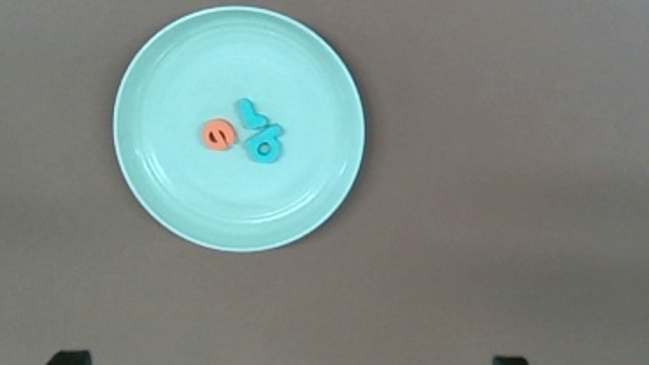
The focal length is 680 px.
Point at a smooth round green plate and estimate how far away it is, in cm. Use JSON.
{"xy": [216, 58], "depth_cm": 54.4}
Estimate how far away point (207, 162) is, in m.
0.561
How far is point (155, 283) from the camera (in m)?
0.589
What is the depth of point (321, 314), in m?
0.591
